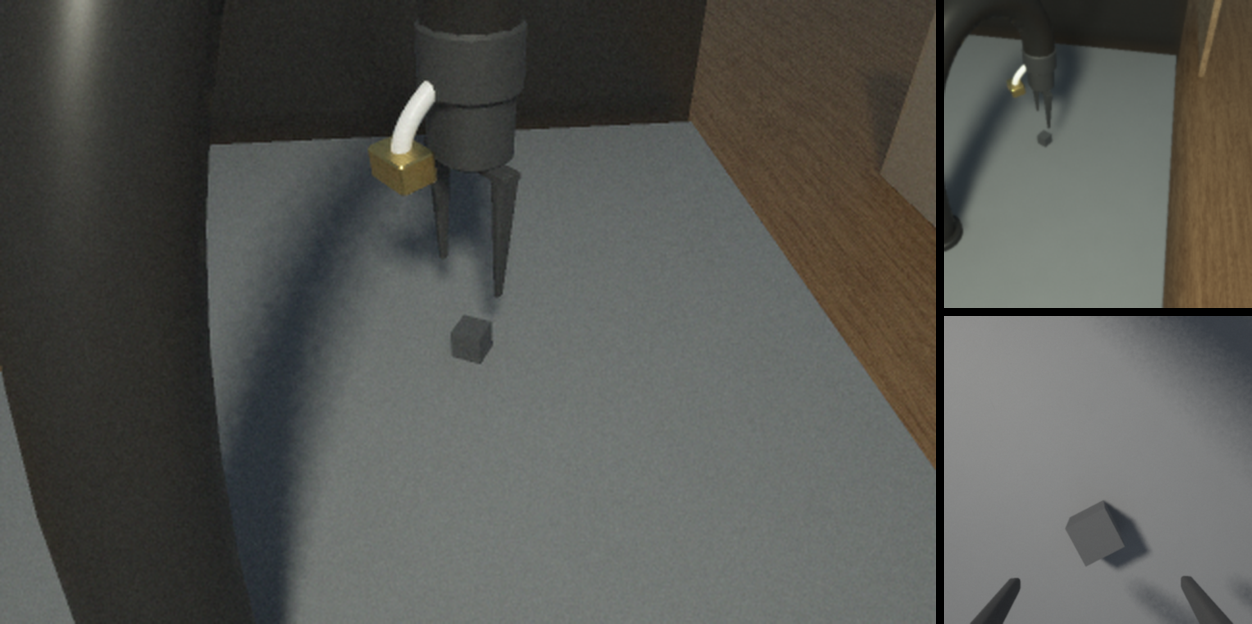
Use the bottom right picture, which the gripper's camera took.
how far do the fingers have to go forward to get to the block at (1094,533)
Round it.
5 cm
